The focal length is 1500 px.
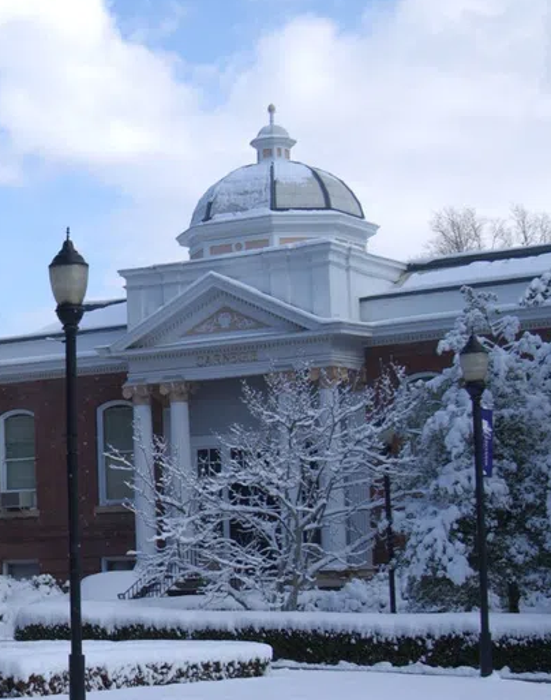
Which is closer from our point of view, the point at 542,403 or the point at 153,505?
the point at 542,403

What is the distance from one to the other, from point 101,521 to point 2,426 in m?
4.75

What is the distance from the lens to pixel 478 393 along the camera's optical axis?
20.2 metres

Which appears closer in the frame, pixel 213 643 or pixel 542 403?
pixel 213 643

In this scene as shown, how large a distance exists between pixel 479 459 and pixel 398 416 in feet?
35.9

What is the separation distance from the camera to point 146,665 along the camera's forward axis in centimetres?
1813

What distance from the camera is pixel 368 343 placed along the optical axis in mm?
37503

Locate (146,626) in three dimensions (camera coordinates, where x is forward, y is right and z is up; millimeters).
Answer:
(26737, -2291, -4921)

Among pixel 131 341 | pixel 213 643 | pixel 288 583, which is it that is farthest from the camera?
pixel 131 341

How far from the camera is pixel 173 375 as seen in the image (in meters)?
38.7

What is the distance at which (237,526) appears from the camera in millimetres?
39376

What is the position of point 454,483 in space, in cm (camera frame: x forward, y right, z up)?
(2536, 303, -226)

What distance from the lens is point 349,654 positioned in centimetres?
2344

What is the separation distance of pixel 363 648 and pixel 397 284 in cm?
1787

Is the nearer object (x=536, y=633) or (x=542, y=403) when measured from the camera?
(x=536, y=633)

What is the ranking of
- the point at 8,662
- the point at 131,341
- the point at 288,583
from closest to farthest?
the point at 8,662
the point at 288,583
the point at 131,341

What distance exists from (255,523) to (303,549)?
107 centimetres

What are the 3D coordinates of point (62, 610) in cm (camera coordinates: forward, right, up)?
(2863, -406, -496)

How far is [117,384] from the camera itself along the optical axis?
41.7 m

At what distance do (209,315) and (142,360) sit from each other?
2348 mm

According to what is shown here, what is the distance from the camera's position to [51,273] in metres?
15.0

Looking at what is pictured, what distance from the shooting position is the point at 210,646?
63.5 ft

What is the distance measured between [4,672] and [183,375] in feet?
71.6
